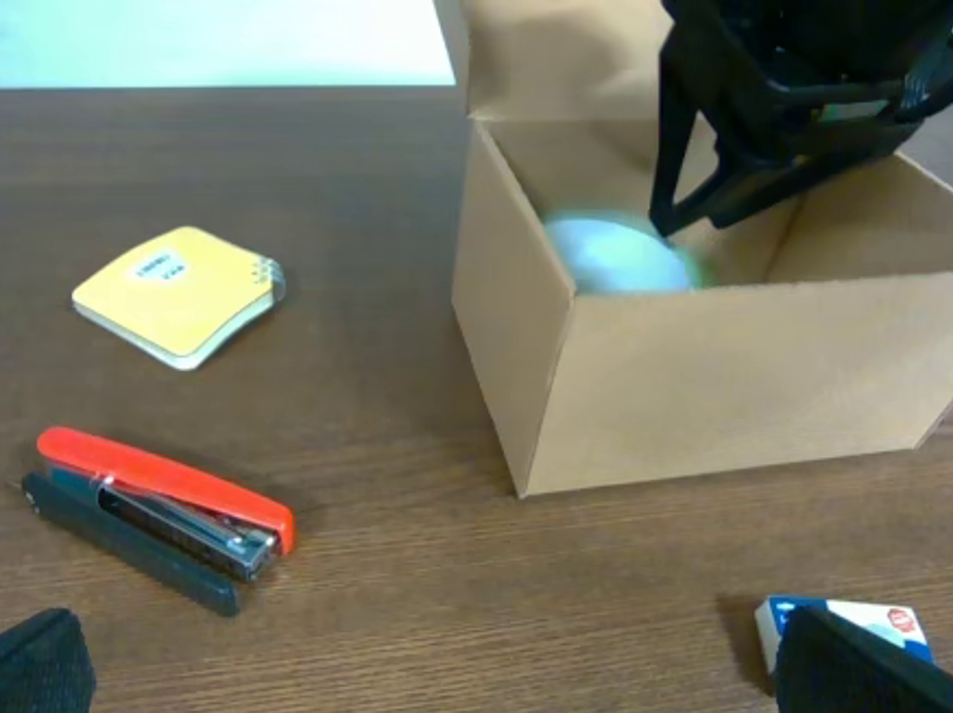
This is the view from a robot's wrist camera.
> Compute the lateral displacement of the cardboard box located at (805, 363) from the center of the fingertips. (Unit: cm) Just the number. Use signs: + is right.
+13.4
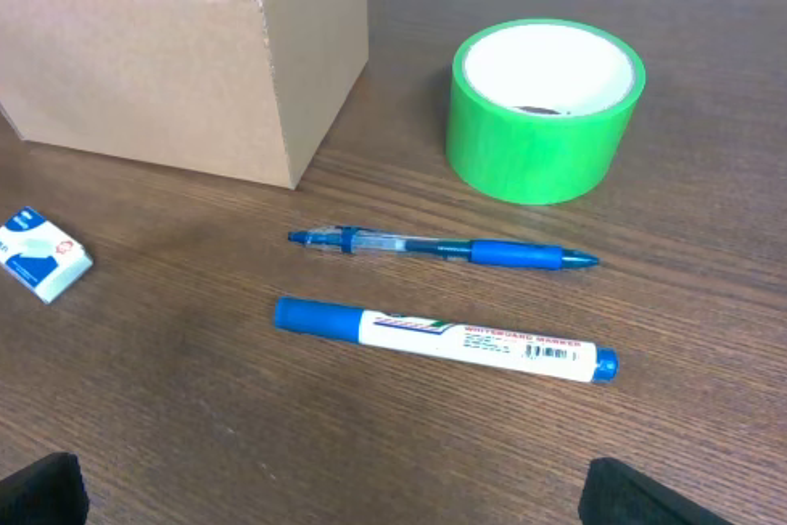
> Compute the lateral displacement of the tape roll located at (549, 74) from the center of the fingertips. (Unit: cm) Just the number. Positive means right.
+11.9
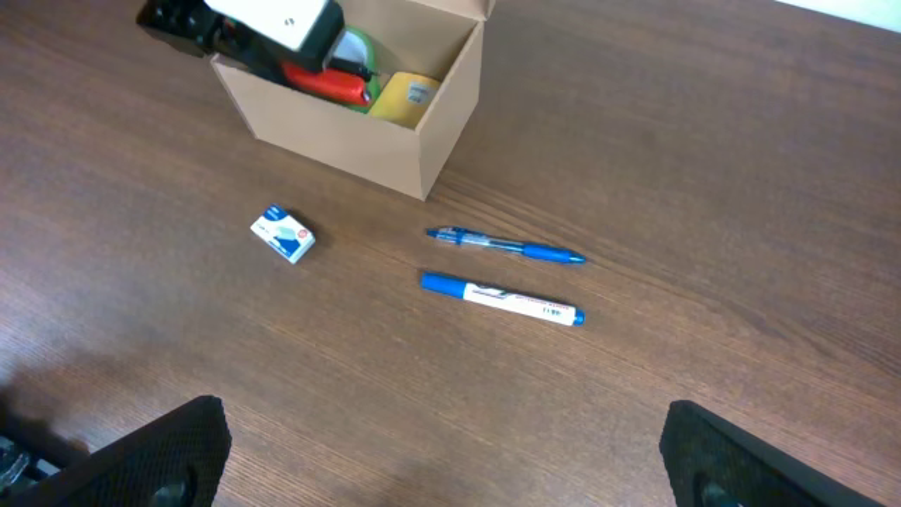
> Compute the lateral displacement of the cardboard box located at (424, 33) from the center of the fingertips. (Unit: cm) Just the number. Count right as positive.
-2.4
